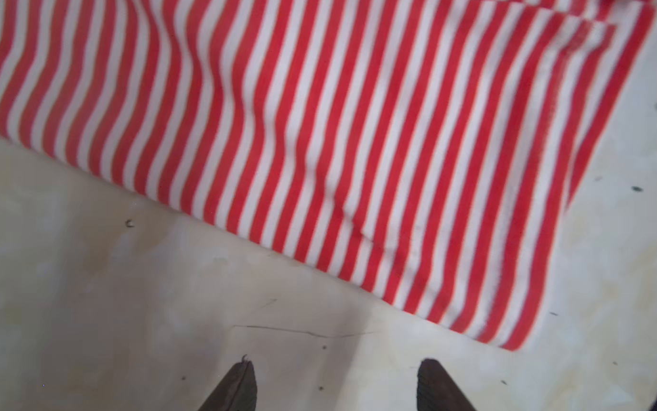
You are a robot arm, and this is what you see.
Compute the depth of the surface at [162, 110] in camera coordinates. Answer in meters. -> 0.125 meters
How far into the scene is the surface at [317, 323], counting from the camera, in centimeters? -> 13.4 centimeters
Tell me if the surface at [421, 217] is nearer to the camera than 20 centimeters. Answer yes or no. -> yes
